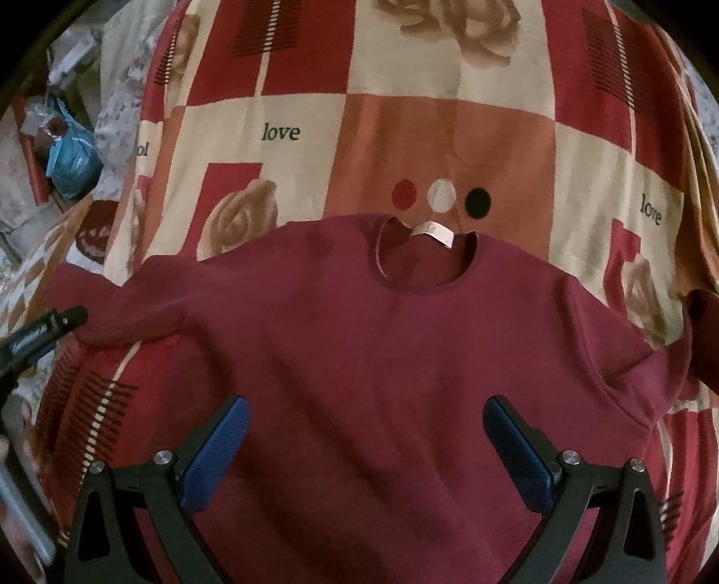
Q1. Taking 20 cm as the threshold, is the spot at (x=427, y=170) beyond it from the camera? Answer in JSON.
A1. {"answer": true}

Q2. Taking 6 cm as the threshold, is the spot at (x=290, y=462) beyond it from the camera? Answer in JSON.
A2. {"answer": true}

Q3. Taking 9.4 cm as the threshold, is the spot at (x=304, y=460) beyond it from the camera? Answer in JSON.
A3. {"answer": true}

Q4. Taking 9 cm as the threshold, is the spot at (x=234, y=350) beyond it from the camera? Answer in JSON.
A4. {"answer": true}

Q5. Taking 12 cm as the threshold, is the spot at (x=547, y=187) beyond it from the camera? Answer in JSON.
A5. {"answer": true}

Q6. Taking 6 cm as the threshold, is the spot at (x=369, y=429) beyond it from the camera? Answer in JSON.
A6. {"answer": true}

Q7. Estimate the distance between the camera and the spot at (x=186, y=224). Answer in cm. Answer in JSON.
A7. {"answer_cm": 30.3}

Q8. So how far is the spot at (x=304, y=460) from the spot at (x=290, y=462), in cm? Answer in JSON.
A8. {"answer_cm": 0.8}

